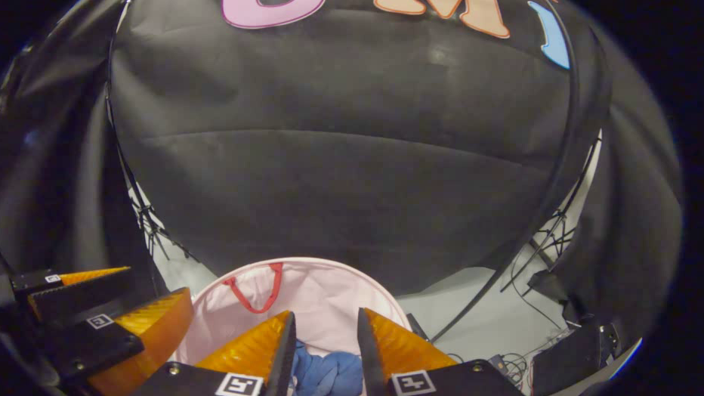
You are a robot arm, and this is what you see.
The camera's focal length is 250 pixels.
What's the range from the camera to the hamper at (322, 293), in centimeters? Around 46.1 cm
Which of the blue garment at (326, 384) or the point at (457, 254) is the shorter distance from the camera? The blue garment at (326, 384)
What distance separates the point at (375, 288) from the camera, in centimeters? Around 41.0 cm
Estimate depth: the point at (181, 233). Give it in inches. Around 25.3 in
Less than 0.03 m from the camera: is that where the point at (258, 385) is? No
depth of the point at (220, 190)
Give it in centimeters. Around 56.3 cm
